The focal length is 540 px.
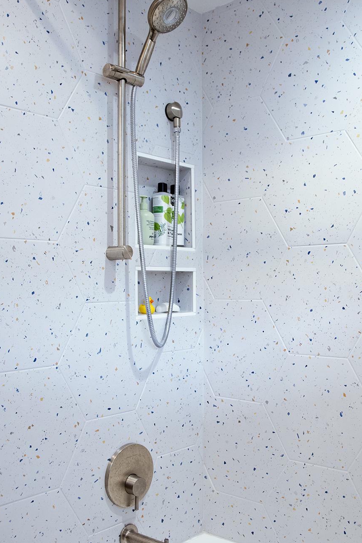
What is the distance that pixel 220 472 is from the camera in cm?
189

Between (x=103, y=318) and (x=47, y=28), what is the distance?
82 centimetres

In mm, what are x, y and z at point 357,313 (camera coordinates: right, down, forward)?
(514, 121, 1581)

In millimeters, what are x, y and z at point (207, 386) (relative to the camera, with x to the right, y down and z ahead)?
(96, 415, 1952)

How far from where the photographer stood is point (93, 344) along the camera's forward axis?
156 centimetres

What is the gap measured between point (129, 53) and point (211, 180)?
52 cm

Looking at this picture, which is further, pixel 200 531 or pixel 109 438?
pixel 200 531

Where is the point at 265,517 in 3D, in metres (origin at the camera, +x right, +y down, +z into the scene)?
(0.27, 0.80, 1.76)

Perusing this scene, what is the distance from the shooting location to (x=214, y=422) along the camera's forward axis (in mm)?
1918

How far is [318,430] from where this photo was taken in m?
1.64

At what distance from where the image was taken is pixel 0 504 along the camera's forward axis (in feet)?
4.31

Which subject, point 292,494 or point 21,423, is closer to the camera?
point 21,423

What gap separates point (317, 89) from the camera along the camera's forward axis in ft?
5.51

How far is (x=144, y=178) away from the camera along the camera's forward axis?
1872 millimetres

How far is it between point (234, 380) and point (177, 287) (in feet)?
1.31

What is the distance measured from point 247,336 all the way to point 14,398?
82 cm

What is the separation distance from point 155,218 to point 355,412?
87 cm

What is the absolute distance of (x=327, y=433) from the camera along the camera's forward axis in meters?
1.62

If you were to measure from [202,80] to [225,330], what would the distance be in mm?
925

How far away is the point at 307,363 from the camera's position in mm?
1682

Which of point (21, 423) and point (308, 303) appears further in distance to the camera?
point (308, 303)
